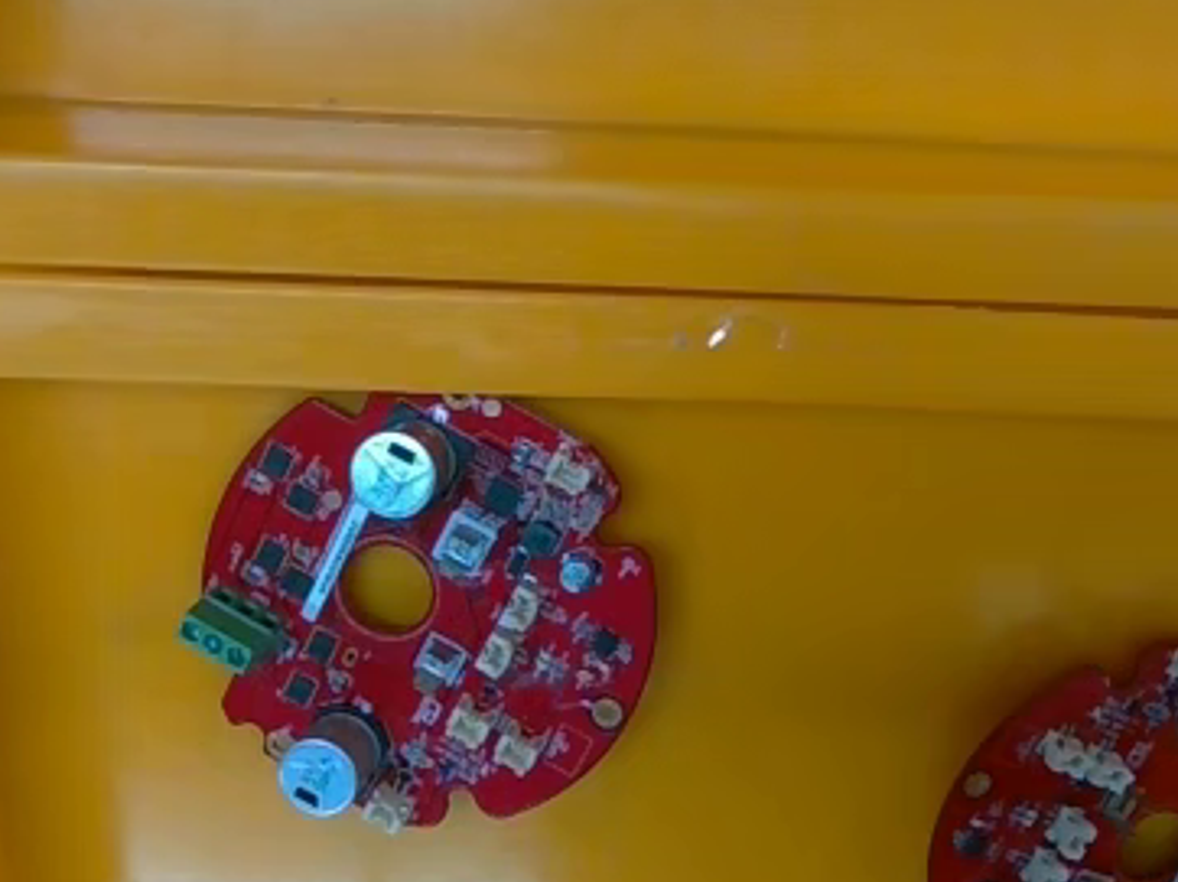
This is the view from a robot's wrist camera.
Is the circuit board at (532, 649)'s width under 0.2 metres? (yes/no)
Yes
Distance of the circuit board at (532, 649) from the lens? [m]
Roughly 0.254 metres
